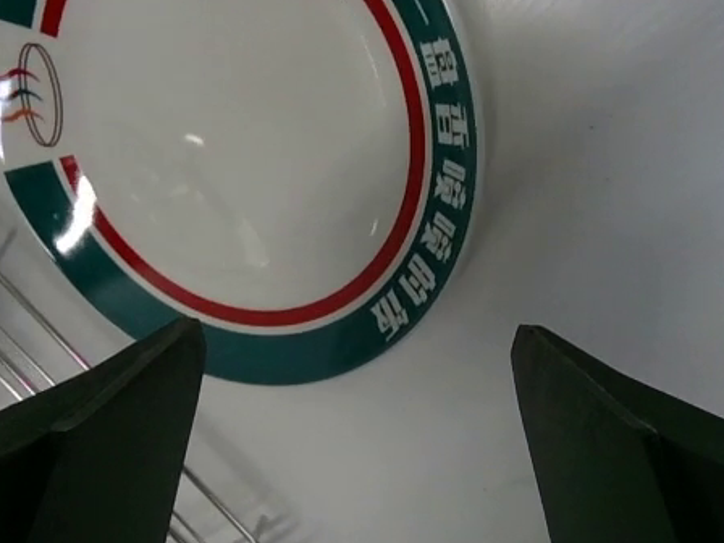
The estimated depth of the spot at (x=89, y=83) from the camera is 0.25 m.
The estimated depth of the spot at (x=97, y=461) from the camera is 0.09 m.
The estimated depth of the spot at (x=29, y=262) from the camera is 0.31 m.
The estimated depth of the spot at (x=471, y=44) from the camera is 0.19 m.
The estimated depth of the spot at (x=356, y=445) from the camera is 0.28 m.
The estimated depth of the spot at (x=176, y=372) from the camera is 0.13 m.
From the spot at (x=67, y=311) to the spot at (x=176, y=372) it is 0.22 m.
The distance from the camera to the spot at (x=67, y=311) comes out to 0.31 m.
